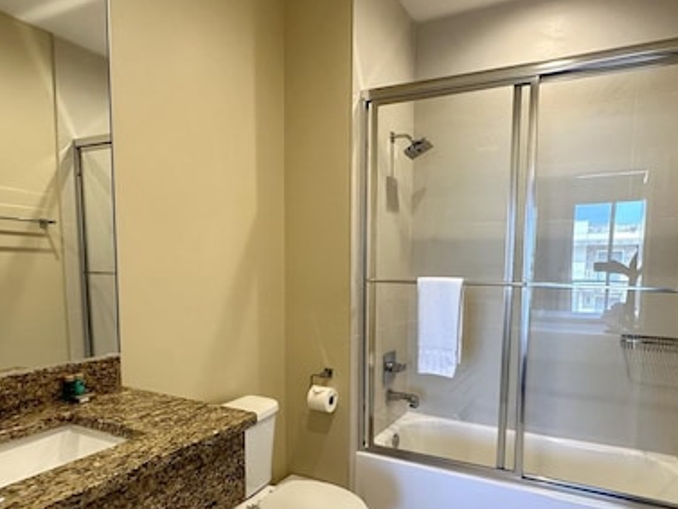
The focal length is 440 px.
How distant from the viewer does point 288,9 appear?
7.30 ft

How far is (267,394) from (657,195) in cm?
206

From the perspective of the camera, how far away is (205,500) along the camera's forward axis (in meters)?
1.03

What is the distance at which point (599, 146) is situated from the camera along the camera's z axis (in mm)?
2197

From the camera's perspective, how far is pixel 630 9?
2241 mm

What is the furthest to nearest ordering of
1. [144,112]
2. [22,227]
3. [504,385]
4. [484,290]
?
[484,290]
[504,385]
[144,112]
[22,227]

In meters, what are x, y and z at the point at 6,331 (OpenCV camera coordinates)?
(-0.89, 0.22, 1.25)

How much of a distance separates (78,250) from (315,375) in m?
1.14

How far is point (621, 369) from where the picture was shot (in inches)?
82.4

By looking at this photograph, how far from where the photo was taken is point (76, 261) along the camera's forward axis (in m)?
1.41

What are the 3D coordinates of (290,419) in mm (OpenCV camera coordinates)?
(-235, 848, 2171)

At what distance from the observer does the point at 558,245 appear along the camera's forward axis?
2228 millimetres

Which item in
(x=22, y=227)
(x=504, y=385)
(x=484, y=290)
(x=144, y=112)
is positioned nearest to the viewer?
(x=22, y=227)

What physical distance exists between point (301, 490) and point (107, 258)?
3.46 feet

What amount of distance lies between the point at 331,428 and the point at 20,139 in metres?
1.60

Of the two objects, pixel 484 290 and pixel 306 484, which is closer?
pixel 306 484

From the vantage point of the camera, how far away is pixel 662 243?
1.99m

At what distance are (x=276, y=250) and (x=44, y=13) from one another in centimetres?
114

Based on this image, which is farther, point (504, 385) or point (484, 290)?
point (484, 290)

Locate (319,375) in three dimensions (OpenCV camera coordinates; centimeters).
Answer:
(-9, 60, 210)

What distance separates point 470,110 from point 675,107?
36.3 inches

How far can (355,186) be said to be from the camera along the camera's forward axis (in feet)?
6.81

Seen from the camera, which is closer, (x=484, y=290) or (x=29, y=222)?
(x=29, y=222)
